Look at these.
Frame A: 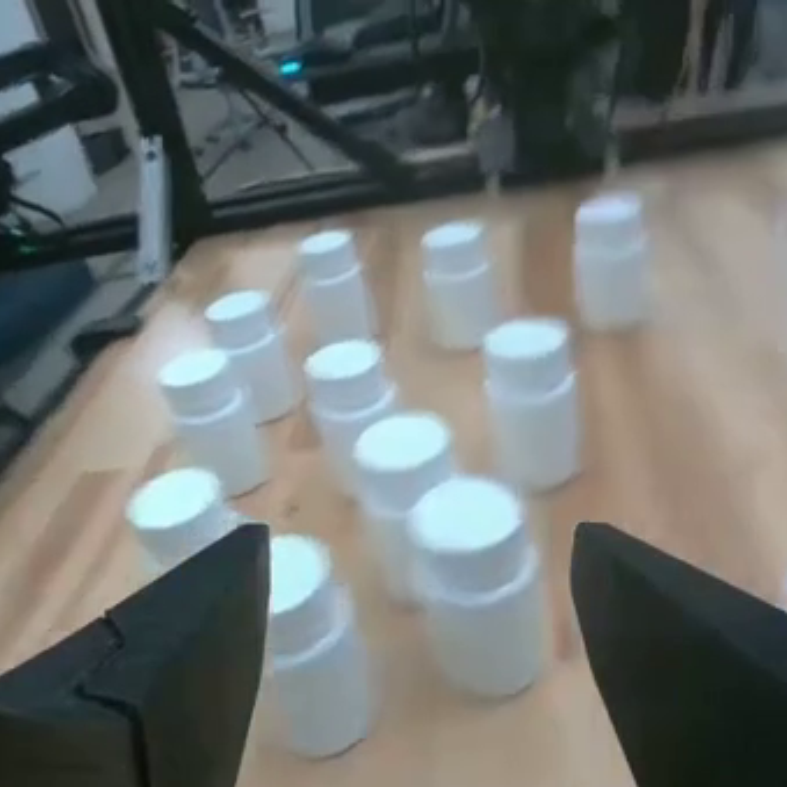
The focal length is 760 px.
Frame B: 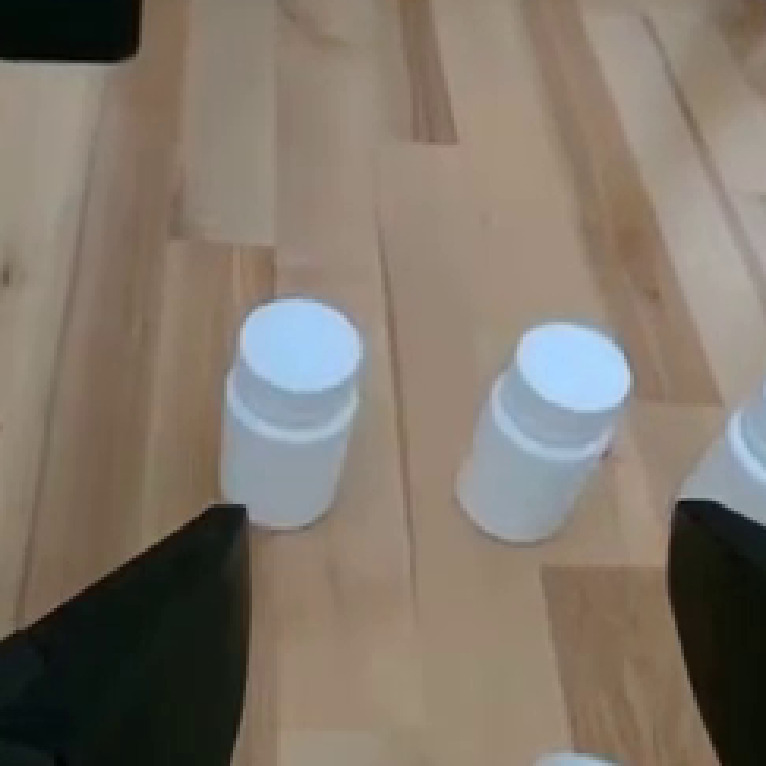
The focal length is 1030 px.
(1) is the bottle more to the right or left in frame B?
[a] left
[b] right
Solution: b
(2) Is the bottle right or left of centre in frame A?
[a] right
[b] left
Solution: b
